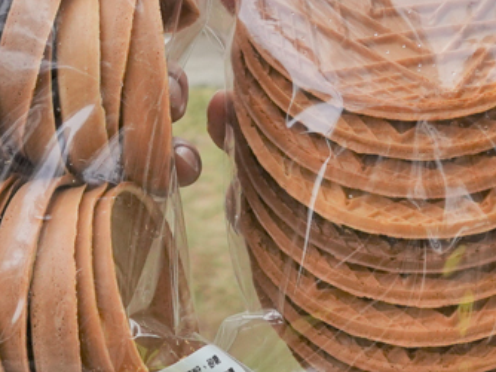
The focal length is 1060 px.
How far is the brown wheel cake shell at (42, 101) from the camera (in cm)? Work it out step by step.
Edges: (48, 43), (59, 174)
True size ≈ 3.8 cm
Apparent size = √((59 − 48)² + (174 − 43)²) = 131 px
Depth = focal length × true size / apparent size = 1060 × 3.8 / 131 = 30.7 cm
